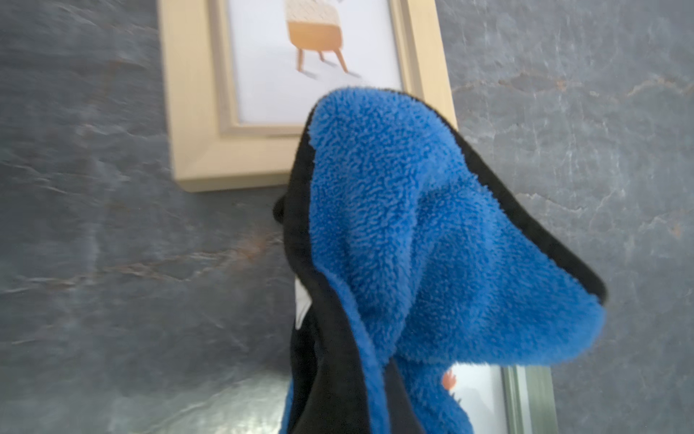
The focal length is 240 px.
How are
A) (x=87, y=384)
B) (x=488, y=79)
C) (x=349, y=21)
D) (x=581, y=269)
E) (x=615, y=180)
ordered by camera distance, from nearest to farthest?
(x=581, y=269) → (x=87, y=384) → (x=349, y=21) → (x=488, y=79) → (x=615, y=180)

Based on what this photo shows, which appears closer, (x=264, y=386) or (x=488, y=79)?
(x=264, y=386)

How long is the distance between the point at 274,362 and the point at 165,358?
0.153ft

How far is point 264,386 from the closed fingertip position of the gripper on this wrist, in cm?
5.3

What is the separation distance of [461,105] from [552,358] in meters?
0.15

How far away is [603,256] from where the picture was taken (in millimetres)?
197

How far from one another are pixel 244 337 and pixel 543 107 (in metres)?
0.26

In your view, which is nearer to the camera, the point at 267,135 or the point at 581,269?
the point at 581,269

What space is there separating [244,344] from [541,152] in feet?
0.77

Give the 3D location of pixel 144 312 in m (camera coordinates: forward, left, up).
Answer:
(0.106, 0.089, -0.040)

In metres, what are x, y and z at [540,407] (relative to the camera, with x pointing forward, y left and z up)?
(0.161, -0.127, -0.121)

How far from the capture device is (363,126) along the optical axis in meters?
0.07

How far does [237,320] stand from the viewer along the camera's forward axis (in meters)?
0.12

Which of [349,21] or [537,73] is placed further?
[537,73]

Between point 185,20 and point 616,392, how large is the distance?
35.2cm

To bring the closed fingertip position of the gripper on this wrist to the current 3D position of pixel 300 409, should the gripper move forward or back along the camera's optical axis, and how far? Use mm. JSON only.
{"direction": "back", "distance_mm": 25}

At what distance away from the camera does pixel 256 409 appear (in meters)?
0.11

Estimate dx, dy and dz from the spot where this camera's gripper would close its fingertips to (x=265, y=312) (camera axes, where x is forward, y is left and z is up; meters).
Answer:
(0.024, 0.041, 0.005)

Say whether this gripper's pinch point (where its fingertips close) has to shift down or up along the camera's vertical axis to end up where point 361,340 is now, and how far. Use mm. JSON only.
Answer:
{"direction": "up", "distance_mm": 23}

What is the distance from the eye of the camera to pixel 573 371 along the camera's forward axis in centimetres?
17.5

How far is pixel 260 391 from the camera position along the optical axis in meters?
0.12

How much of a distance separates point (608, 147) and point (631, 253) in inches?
3.48

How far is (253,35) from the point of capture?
120 mm

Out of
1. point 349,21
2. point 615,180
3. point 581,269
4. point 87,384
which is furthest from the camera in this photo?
point 615,180

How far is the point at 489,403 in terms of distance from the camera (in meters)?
0.15

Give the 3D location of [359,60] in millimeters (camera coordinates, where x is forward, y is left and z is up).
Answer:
(136, -6, 80)

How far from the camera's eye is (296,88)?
124 millimetres
